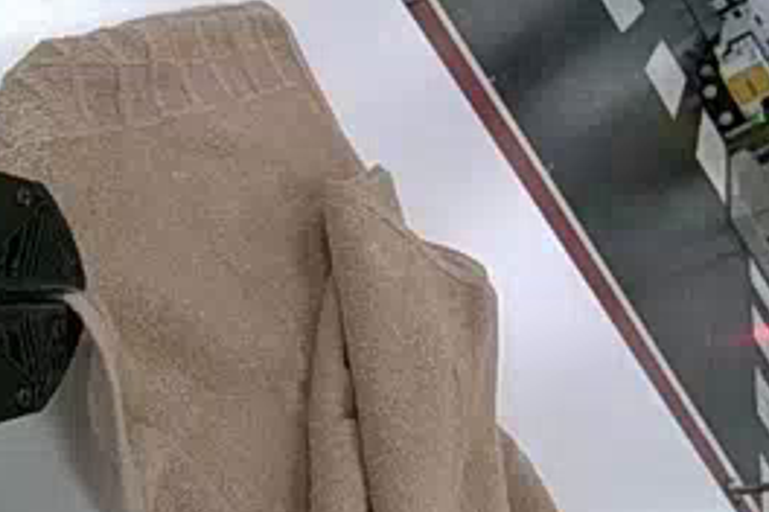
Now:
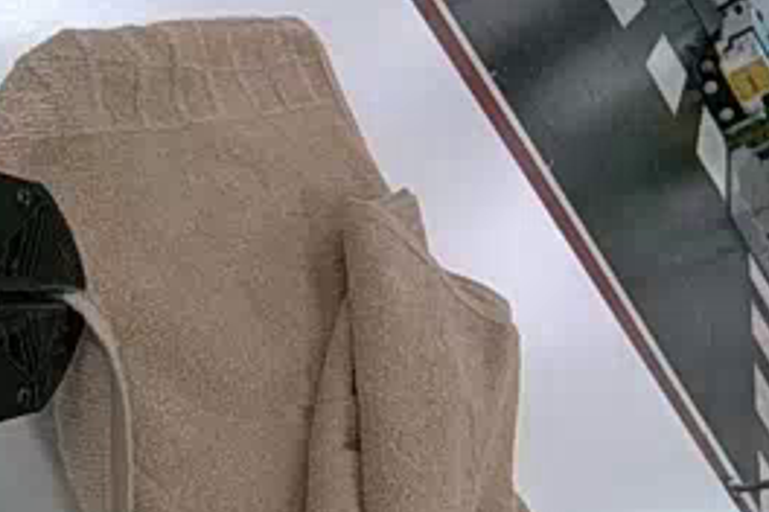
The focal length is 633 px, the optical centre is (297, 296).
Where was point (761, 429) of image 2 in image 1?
[762, 430]
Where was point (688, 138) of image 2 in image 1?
[688, 142]
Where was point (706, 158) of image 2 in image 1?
[705, 162]
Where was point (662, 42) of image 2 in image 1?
[661, 47]
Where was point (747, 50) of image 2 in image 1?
[745, 55]
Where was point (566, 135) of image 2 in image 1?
[565, 139]
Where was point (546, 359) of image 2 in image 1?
[542, 355]
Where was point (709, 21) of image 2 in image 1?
[708, 26]
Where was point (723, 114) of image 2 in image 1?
[723, 118]
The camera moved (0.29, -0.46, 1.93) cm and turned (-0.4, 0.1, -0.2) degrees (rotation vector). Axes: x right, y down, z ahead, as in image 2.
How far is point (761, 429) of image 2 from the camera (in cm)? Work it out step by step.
In image 1: (762, 430)
Lens distortion: small
With the camera's turn undone = (762, 430) rotated by (0.4, -0.1, 0.2) degrees = (759, 427)
Shift in x = 759 - 761 = -2 px, too small to triangulate
Estimated depth ≈ 379.7 cm
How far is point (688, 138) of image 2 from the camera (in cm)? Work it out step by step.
In image 1: (688, 142)
Lens distortion: small
With the camera's turn undone = (688, 142) rotated by (0.4, -0.1, 0.2) degrees = (688, 139)
Shift in y = 139 - 138 = 1 px, too small to triangulate
Estimated depth ≈ 564.5 cm
